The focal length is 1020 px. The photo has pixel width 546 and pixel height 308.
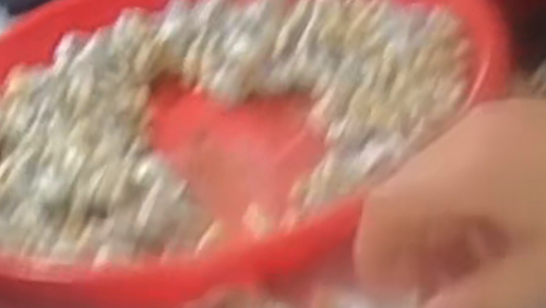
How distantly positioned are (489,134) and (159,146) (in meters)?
0.228

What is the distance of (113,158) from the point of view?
0.483 meters

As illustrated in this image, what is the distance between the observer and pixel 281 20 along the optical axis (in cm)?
57.6

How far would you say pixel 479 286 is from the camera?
1.087ft

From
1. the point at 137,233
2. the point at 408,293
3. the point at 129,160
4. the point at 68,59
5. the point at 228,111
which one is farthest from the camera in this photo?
the point at 68,59

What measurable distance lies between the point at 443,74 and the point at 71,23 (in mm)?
282

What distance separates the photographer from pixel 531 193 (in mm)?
319

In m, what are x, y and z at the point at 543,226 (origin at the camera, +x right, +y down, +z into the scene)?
(0.084, 0.022, 0.320)

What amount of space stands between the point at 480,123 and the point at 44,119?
0.872 ft

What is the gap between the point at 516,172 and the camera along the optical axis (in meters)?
0.319

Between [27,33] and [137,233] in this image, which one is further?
[27,33]

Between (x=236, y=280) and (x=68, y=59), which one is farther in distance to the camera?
(x=68, y=59)

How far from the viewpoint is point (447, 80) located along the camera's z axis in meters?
0.476

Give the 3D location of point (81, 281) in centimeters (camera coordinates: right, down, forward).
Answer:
(-7.6, 5.0, 40.2)

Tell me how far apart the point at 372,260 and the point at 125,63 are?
246mm

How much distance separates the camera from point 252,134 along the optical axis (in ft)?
1.684

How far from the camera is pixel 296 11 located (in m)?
0.575

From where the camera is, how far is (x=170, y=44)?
0.578 m

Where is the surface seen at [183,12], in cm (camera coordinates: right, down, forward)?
(-5.4, -8.5, 61.0)

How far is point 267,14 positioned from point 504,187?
0.283 m

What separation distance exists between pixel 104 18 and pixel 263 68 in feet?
0.571

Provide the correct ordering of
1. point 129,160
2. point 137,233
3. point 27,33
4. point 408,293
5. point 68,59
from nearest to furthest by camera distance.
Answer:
point 408,293, point 137,233, point 129,160, point 68,59, point 27,33

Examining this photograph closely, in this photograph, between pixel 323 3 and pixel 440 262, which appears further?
pixel 323 3
